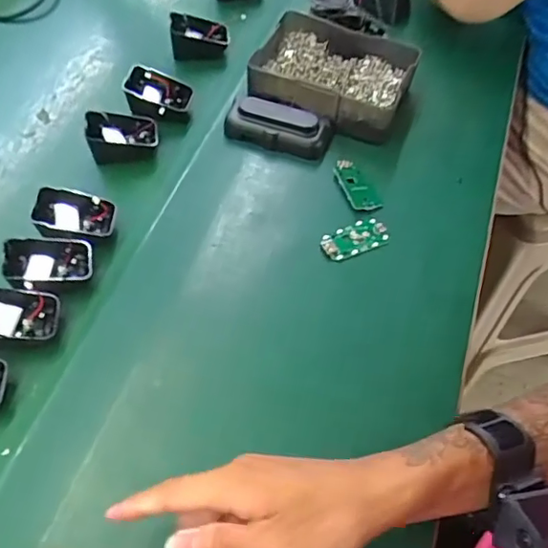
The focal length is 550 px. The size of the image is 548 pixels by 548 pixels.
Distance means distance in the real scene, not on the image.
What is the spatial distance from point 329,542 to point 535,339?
0.97m

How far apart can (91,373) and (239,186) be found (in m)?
0.24

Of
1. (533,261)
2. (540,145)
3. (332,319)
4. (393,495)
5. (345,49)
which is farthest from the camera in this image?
(533,261)

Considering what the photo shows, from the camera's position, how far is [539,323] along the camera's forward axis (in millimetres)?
1401

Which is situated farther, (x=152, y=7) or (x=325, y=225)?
(x=152, y=7)

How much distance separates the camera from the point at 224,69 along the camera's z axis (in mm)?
684

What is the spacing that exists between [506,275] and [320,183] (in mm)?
485

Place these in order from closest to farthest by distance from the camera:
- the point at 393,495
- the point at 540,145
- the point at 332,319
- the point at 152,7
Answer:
the point at 393,495 < the point at 332,319 < the point at 540,145 < the point at 152,7

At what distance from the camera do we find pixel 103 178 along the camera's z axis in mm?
565

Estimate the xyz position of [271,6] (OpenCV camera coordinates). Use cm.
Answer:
(-0.4, -36.1, 77.2)

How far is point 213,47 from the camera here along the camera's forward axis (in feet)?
2.22

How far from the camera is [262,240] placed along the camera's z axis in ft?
1.67

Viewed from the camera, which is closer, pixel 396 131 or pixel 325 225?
pixel 325 225

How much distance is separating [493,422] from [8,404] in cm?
35.7

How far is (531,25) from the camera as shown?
0.69 meters

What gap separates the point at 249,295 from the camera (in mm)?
481

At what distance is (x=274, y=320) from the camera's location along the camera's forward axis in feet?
1.56

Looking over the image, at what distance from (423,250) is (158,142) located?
0.942 ft

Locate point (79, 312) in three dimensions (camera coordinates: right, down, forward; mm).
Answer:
(-165, 33, 465)

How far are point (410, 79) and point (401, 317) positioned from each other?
0.30m

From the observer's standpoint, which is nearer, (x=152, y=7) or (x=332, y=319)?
(x=332, y=319)

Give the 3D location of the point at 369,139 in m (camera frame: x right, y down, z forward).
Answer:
(0.101, -0.142, 0.595)

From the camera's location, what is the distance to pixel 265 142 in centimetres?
58.1
